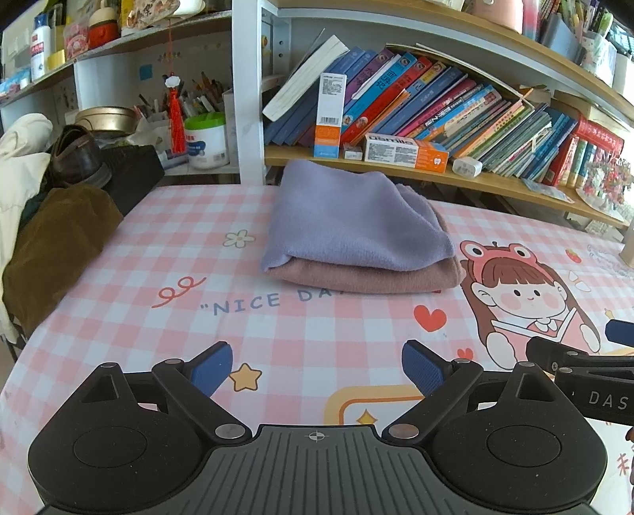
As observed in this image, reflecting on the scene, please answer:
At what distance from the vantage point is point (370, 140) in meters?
0.444

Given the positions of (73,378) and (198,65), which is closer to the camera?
(73,378)

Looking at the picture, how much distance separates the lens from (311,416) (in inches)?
7.68

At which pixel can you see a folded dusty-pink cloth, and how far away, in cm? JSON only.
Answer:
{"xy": [369, 277], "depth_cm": 27.8}

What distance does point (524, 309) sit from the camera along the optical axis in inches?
11.04

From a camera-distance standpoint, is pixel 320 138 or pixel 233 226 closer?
pixel 233 226

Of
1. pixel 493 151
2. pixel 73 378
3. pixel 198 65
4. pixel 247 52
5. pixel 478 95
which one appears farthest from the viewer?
pixel 198 65

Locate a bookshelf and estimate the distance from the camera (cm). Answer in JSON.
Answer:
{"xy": [442, 178], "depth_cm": 46.1}

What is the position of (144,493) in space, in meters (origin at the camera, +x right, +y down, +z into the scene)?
(-0.032, 0.041, 0.036)

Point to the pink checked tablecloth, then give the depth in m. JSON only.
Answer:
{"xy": [167, 301], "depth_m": 0.269}

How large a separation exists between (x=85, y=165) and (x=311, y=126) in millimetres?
388

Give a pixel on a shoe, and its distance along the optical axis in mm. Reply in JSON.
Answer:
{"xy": [75, 159], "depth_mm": 306}

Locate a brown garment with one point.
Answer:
(52, 242)

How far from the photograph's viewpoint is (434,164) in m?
0.457

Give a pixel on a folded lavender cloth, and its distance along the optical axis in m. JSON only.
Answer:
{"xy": [357, 222], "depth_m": 0.295}

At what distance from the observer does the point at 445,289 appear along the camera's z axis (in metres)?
0.285

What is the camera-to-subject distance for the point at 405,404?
0.203 m

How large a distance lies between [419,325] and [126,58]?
882 mm

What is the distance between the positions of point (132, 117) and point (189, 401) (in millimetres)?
628

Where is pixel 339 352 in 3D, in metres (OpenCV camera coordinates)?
(0.018, 0.066, 0.239)

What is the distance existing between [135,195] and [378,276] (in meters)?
0.413

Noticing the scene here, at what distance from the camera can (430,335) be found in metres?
0.254

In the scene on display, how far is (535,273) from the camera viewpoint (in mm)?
332
